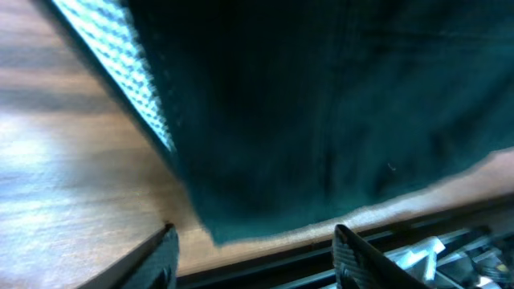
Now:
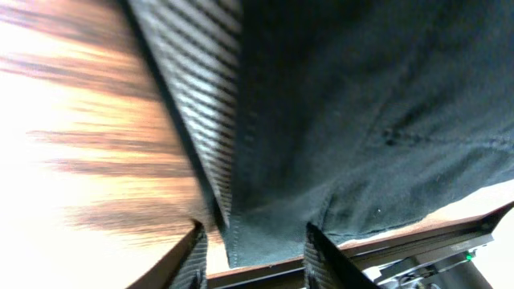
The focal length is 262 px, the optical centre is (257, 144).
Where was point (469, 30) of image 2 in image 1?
out of view
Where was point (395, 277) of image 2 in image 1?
[465, 251]
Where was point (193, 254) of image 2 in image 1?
on the gripper
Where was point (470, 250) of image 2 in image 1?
out of view
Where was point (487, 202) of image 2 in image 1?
out of view
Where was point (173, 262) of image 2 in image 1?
on the gripper
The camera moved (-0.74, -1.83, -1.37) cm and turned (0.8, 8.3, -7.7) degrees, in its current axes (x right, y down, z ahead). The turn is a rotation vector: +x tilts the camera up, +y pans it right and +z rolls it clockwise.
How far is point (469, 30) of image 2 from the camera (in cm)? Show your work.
Same point in image 1: out of view, so can't triangulate
Depth by eye ≈ 6.2 cm
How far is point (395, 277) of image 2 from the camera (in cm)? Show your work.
Same point in image 1: (465, 251)
Lens distortion: small
With the camera's turn undone = (465, 251) rotated by (-0.8, -8.3, 7.7) degrees = (396, 268)
Shift in y = 268 - 277 = -9 px, too small to triangulate
Depth by eye ≈ 26.2 cm
